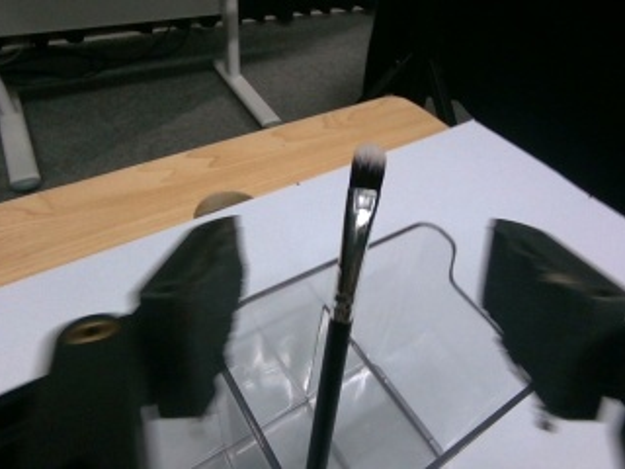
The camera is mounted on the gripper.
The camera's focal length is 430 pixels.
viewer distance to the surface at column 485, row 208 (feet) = 1.0
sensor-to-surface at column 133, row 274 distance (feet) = 0.8
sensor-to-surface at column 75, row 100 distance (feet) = 4.9
